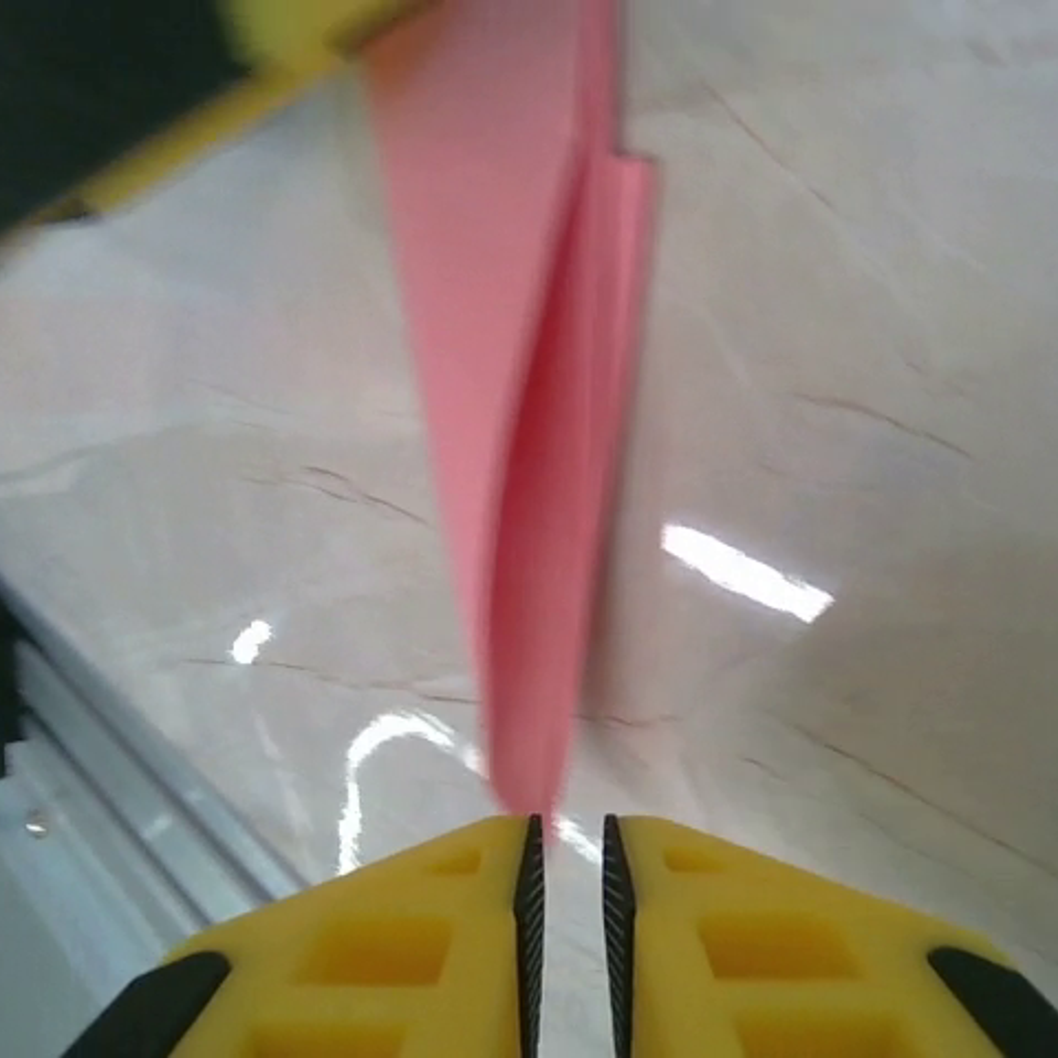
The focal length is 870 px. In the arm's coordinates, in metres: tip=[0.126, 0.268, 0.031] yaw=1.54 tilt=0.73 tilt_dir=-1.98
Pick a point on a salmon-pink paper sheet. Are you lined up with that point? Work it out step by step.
Salmon-pink paper sheet: at (516, 208)
Spot straight below the gripper: (704, 764)
Gap right in the image ≈ -0.030 m
Gap up in the image ≈ 0.072 m
Image right, in the arm's axes = (cos(yaw), sin(yaw)) = (cos(1.54), sin(1.54)) = (0.031, 1.000)
Image up, in the arm's axes = (-sin(yaw), cos(yaw)) = (-1.000, 0.031)
Move = gap right × image right + gap up × image up = -0.030 × (0.031, 1.000) + 0.072 × (-1.000, 0.031) = (-0.073, -0.028) m
New position = tip + move = (0.126, 0.268) + (-0.073, -0.028) = (0.053, 0.240) m
Length of the move = √((-0.073)² + (-0.028)²) = 0.078 m
Lined up (within 0.02 m)? 0.078 ≥ 0.02, so no
